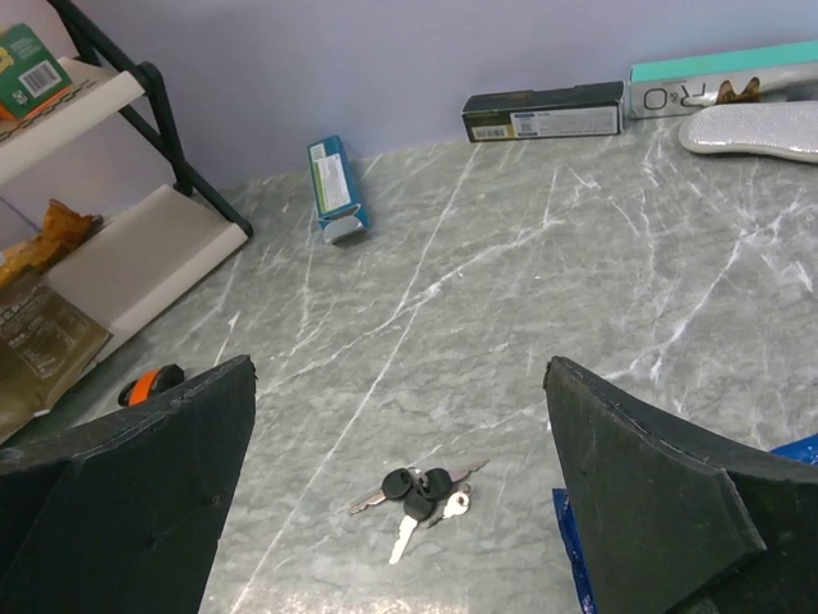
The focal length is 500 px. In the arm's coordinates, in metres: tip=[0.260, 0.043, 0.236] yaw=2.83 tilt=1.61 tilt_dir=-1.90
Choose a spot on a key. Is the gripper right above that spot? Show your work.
Key: at (418, 508)
Where the gripper would land: (527, 573)
Offset right in the picture ≈ -0.071 m
Offset up in the picture ≈ 0.047 m
Picture right, in the arm's axes = (cos(yaw), sin(yaw)) = (cos(2.83), sin(2.83)) = (-0.952, 0.307)
Picture up, in the arm's axes = (-sin(yaw), cos(yaw)) = (-0.307, -0.952)
Move = offset right × picture right + offset up × picture up = -0.071 × (-0.952, 0.307) + 0.047 × (-0.307, -0.952) = (0.053, -0.067) m
New position = tip + move = (0.260, 0.043) + (0.053, -0.067) = (0.313, -0.024) m
Length of the move = √(0.053² + (-0.067)²) = 0.085 m
Lined up (within 0.02 m)? 0.085 ≥ 0.02, so no
